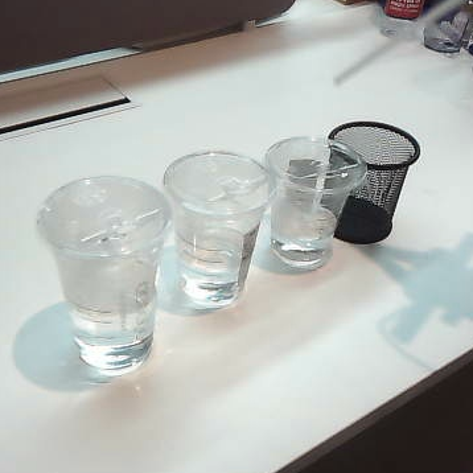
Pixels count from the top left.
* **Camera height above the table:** 41 cm
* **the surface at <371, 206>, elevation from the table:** 5 cm
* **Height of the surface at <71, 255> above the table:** 14 cm
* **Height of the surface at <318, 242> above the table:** 3 cm
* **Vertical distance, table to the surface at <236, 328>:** 0 cm
